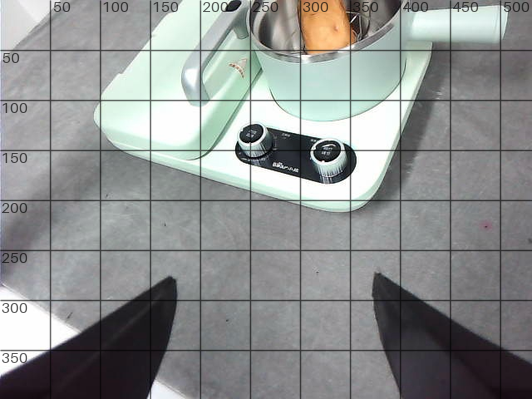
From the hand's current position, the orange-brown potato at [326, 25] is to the right.
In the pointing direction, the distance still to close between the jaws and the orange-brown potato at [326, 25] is 289mm.
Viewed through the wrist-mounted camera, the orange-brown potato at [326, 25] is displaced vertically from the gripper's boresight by 96mm up.
